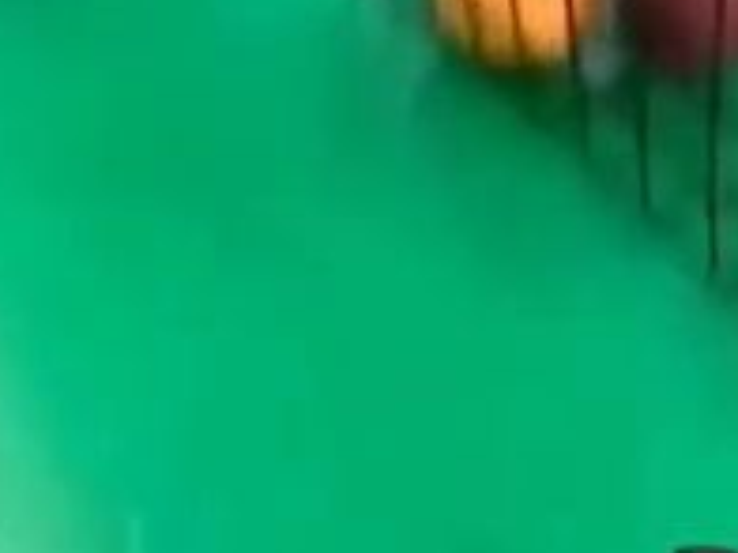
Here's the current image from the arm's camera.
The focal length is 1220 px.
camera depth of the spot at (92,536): 12.9 in
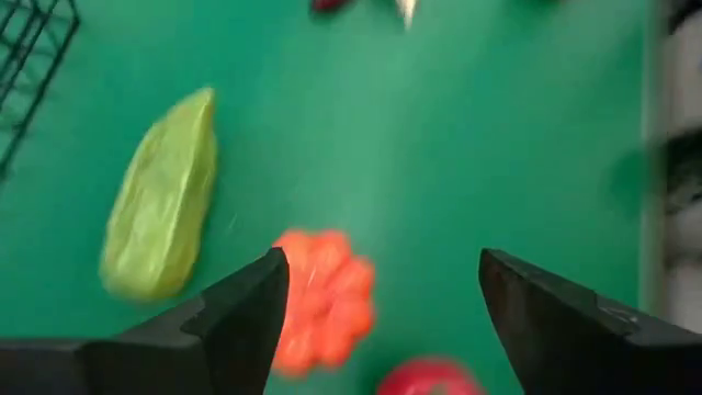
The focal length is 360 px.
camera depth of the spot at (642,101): 13.2 in
